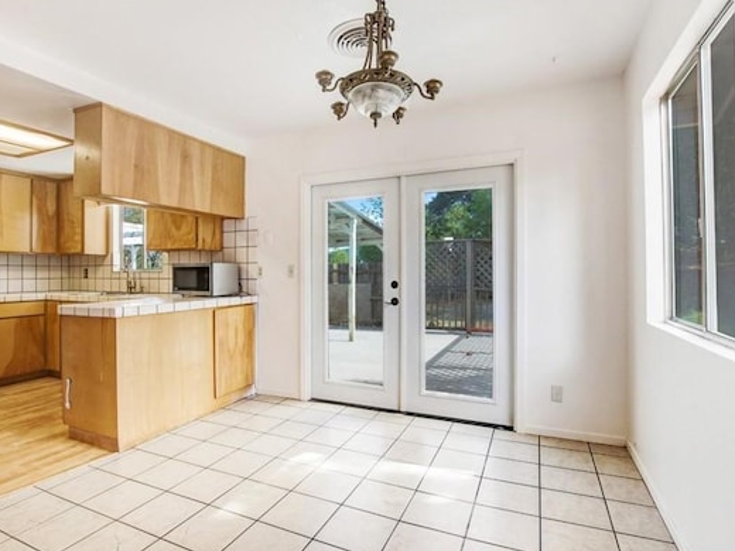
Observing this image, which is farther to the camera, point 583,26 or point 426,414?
point 426,414

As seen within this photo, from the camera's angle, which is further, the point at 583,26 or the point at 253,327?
the point at 253,327

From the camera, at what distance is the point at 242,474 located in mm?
2207

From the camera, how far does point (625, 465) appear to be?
93.6 inches

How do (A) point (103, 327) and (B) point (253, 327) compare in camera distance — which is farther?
(B) point (253, 327)

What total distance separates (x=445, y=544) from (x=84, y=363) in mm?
2375

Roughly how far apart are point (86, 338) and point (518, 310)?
9.28 ft

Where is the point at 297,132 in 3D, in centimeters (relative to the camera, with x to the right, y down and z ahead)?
(-62, -125, 356)

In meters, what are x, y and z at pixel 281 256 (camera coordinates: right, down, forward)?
(-0.76, -0.17, 3.61)

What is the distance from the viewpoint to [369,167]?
3285mm

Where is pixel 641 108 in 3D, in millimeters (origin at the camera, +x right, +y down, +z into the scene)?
(1435, -884, 2254)

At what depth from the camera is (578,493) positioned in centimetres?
207

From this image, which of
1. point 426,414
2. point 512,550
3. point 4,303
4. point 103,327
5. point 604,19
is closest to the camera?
point 512,550

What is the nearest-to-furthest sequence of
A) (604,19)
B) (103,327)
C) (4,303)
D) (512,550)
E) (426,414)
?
(512,550)
(604,19)
(103,327)
(426,414)
(4,303)

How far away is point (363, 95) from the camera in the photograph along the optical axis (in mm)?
1642

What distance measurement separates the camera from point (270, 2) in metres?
1.86

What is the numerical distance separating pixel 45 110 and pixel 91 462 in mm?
2251

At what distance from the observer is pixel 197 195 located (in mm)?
3256

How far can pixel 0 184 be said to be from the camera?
4.00m

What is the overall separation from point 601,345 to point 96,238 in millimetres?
5003

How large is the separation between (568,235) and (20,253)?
537 centimetres

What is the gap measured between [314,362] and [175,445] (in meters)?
1.29

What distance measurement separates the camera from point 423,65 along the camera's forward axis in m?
2.48
